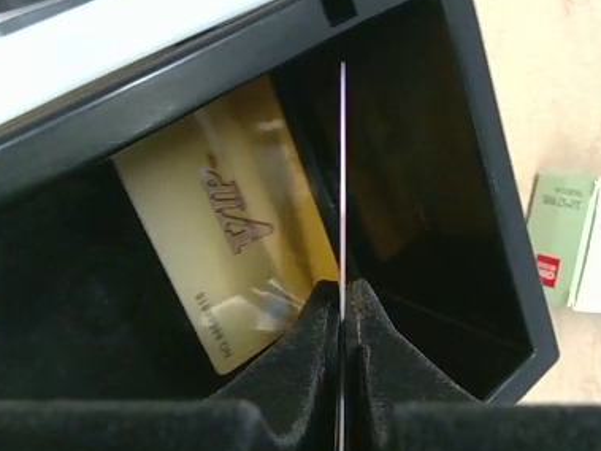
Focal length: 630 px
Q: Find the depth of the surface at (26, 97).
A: 8.9 cm
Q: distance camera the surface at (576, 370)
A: 31.8 cm
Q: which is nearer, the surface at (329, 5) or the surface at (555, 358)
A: The surface at (329, 5)
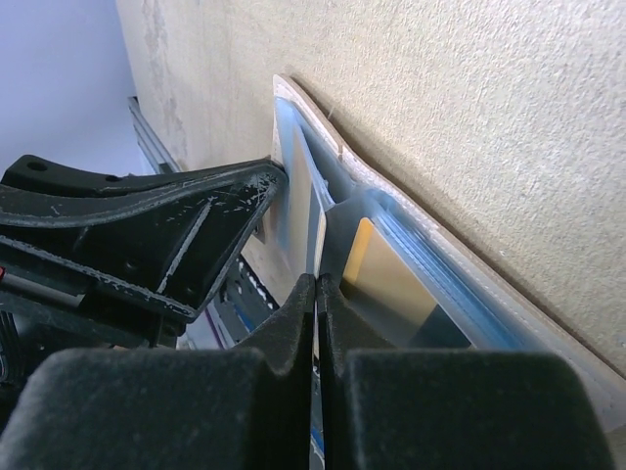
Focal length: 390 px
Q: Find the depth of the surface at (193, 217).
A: 17.6 cm
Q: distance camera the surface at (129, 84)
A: 57.3 cm
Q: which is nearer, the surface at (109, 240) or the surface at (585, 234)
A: The surface at (585, 234)
